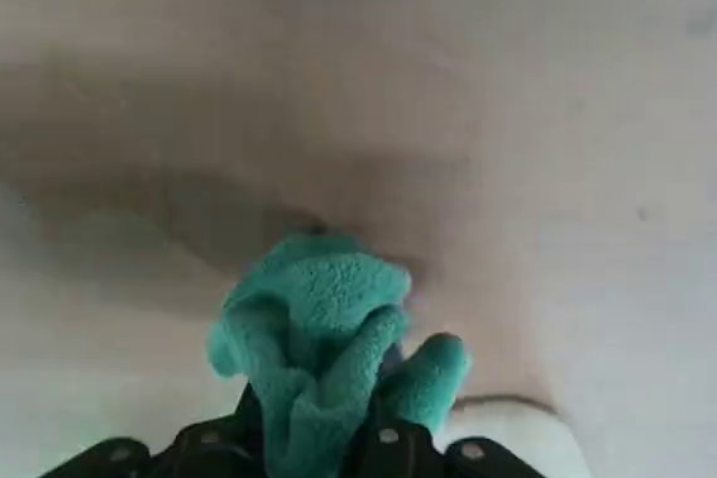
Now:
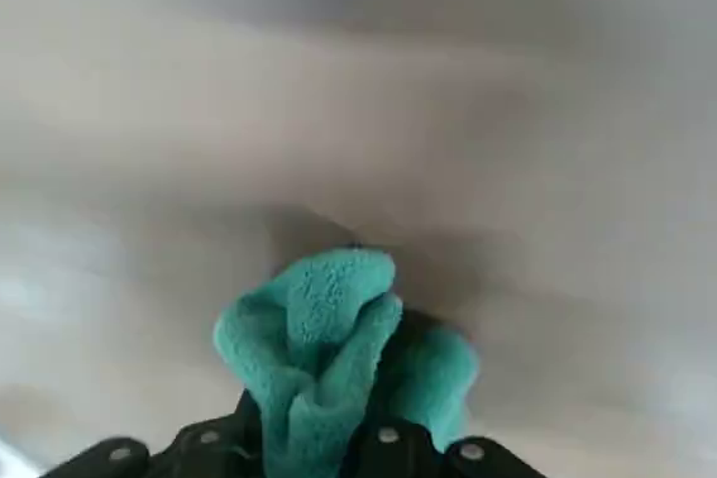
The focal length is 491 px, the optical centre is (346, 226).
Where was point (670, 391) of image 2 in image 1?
[466, 146]
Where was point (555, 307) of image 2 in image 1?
[336, 39]
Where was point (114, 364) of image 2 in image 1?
out of view
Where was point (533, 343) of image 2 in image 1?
[319, 95]
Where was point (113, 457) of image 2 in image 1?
on the gripper
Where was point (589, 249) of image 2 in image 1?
out of view
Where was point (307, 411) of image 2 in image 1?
moved
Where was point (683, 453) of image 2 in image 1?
[484, 223]
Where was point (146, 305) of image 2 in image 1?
out of view
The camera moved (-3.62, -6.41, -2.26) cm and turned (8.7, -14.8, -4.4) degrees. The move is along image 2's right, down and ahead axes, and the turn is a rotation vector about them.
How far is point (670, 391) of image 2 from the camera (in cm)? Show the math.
Same point in image 1: (466, 146)
Lens distortion: small
Corrected for the turn = (466, 146) rotated by (-8.7, 14.8, 4.4) degrees = (614, 233)
Shift in y = 233 - 391 = -158 px
Pixels from centre = 233 - 226 = 7 px
Depth = (focal length * move down - pixels from centre * move ahead) / shift = (491 * (-6.41) - 7 * (-2.26)) / (-158) = (-3147.31 - (-15.82)) / (-158) = -3131.49 / (-158) = 19.8 cm
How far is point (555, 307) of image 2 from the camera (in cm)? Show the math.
Same point in image 1: (336, 39)
Lens distortion: small
Corrected for the turn = (336, 39) rotated by (-8.7, 14.8, 4.4) degrees = (474, 121)
Shift in y = 121 - 307 = -186 px
Pixels from centre = 121 - 226 = -105 px
Depth = (focal length * move down - pixels from centre * move ahead) / shift = (491 * (-6.41) - (-105) * (-2.26)) / (-186) = (-3147.31 - 237.3) / (-186) = -3384.61 / (-186) = 18.2 cm
